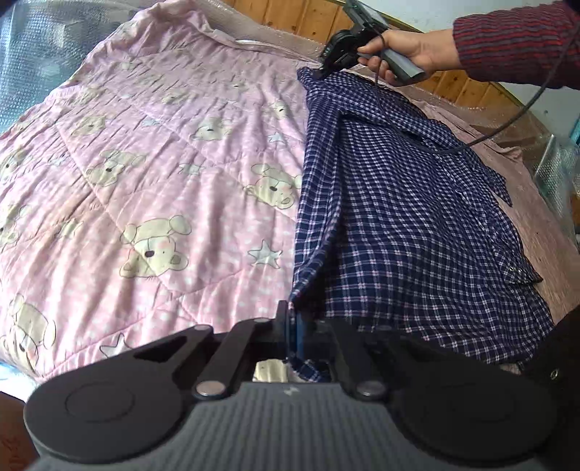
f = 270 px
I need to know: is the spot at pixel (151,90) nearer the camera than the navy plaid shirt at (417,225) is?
No
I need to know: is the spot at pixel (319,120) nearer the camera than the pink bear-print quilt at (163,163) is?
No
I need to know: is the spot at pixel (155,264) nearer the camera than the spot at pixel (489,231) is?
Yes
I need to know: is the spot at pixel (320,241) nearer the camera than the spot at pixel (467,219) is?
Yes
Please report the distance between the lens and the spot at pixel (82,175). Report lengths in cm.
20.9
